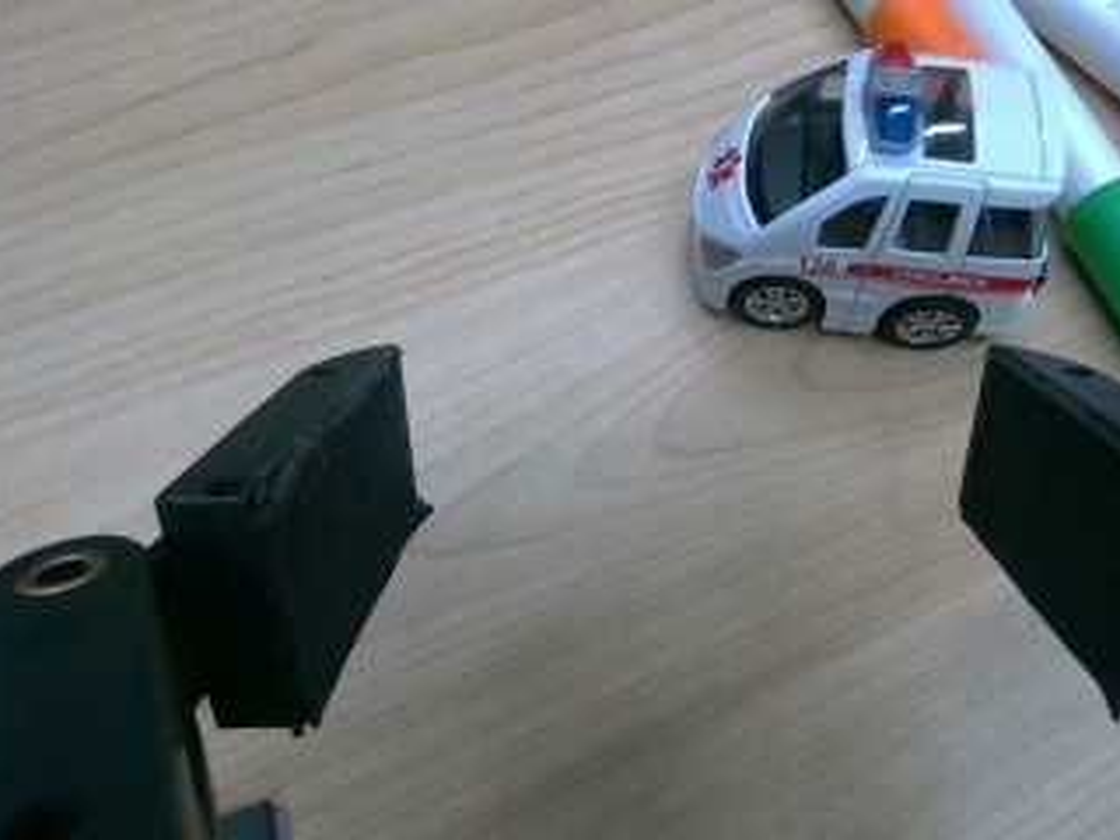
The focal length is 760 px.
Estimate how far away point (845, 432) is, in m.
0.14
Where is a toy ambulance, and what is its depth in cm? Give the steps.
Position in the image: (880, 201)
Edges: (702, 168), (1048, 219)
Size in pixels = √((1048 − 702)² + (219 − 168)²) = 350 px
Physical size ≈ 6.0 cm
Distance = focal length × physical size / size in pixels = 760 × 6.0 / 350 = 13.0 cm
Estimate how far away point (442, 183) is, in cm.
16.4
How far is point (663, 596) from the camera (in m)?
0.13
